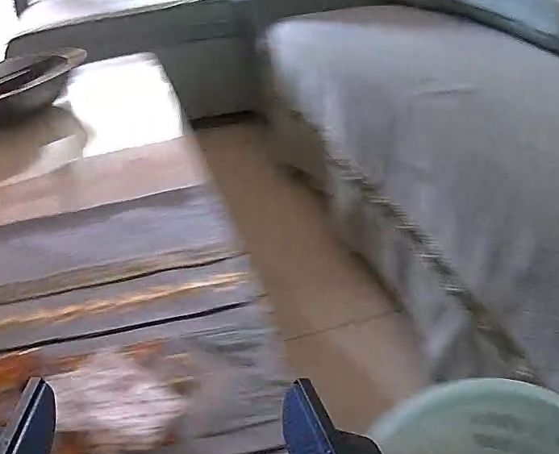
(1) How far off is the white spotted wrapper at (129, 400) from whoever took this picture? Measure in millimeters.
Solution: 292
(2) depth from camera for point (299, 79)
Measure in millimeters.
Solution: 1103
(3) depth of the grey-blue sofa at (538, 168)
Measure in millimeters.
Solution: 532
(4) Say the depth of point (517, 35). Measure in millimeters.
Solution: 890
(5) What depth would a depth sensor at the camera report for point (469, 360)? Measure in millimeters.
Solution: 660
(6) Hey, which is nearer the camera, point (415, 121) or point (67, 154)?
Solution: point (67, 154)
